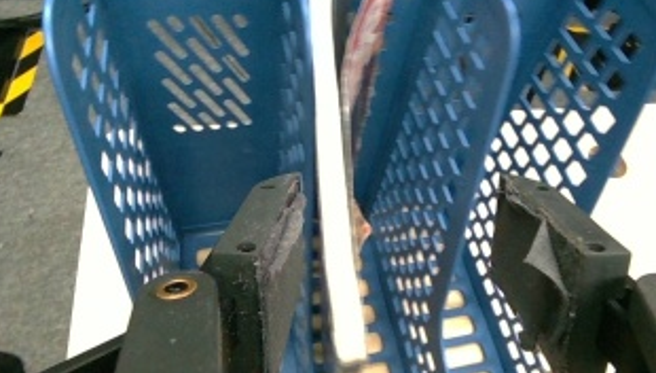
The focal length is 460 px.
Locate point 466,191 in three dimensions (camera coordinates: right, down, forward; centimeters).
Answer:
(7.2, 0.3, 23.2)

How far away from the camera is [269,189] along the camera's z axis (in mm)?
96

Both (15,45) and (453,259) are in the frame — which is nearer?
(453,259)

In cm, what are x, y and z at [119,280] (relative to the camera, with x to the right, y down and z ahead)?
(-17.1, 7.8, 39.0)

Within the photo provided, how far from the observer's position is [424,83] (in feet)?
0.892

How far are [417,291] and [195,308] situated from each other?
0.268m

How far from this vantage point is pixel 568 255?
0.246ft

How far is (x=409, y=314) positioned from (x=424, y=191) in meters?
0.101

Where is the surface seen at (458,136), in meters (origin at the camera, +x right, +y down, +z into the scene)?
(0.068, -0.026, 0.236)

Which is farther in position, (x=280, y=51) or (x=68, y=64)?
(x=280, y=51)

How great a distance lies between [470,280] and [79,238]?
3.204 feet

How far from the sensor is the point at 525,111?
308 mm

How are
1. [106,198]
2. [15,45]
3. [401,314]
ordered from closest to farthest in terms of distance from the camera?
[106,198] → [401,314] → [15,45]

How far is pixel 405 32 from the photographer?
0.877 feet

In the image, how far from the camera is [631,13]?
21.5cm

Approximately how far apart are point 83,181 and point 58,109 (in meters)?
0.263

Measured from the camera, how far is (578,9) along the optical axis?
0.249m

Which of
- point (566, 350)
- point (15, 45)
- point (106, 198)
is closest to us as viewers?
point (566, 350)

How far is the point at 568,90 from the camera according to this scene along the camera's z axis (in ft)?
0.872

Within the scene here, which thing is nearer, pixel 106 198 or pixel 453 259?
pixel 106 198

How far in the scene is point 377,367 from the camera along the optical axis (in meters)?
0.363

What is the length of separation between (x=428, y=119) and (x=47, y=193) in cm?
114.4

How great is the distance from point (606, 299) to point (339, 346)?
5.6cm
